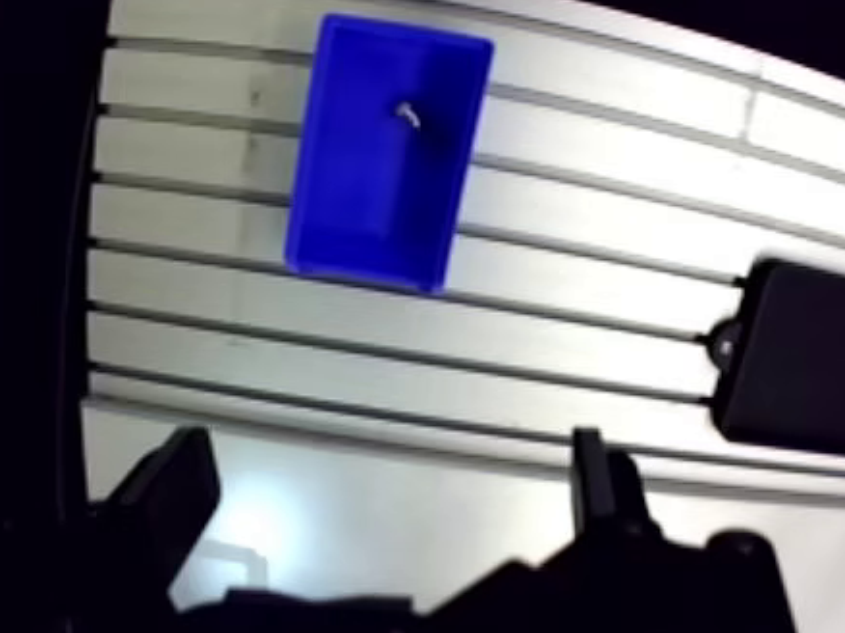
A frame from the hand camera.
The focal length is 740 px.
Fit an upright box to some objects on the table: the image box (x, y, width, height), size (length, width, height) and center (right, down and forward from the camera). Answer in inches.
- blue plastic bin: [286, 15, 208, 278], [6.6, 4.4, 2.7], [-1.1, -4.2, 18.5] in

